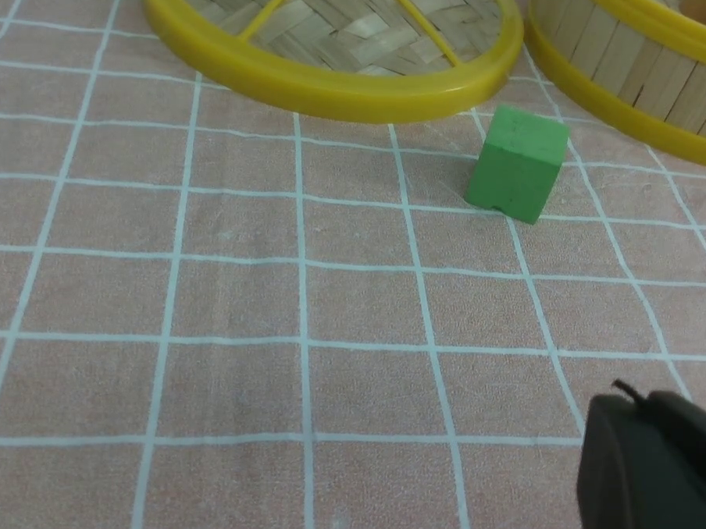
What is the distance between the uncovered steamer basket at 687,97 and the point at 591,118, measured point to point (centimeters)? Estimated: 5.0 centimeters.
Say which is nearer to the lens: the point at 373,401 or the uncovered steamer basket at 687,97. Going with the point at 373,401.
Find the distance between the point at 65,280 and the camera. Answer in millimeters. Estimated at 250 millimeters.
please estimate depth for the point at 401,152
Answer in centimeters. I'd estimate 34.1 centimeters.
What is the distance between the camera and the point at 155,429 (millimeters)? It's about 216 millimeters away.
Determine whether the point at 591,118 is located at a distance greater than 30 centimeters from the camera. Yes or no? yes
